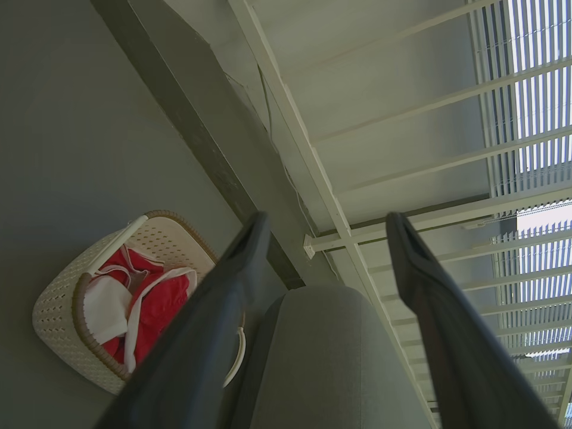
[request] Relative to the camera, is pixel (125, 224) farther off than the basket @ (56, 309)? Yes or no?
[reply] yes
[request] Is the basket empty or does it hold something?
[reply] The basket has cloth inside it.
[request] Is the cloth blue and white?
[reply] No, it's red and white.
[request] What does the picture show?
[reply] A gripper's two dark fingers are in front of a beige basket holding fabric, with a pale slatted frame and window blinds to the right.
